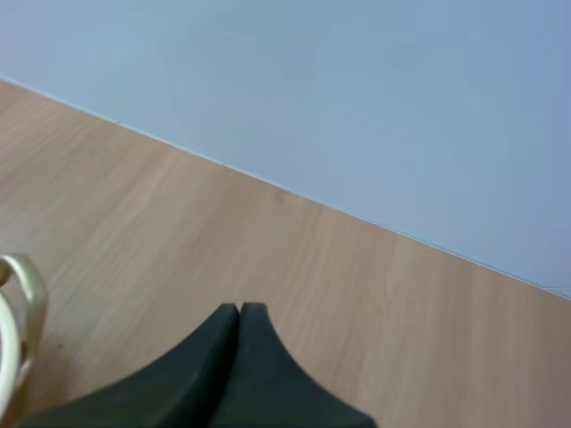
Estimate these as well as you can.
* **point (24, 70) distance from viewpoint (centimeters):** 45.0
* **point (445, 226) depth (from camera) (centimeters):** 38.4
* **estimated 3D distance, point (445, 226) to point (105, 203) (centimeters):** 33.4
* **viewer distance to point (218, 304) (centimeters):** 33.5
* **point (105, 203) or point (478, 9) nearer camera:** point (478, 9)
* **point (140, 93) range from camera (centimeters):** 40.8
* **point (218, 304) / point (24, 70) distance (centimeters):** 36.3
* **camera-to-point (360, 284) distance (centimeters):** 36.7
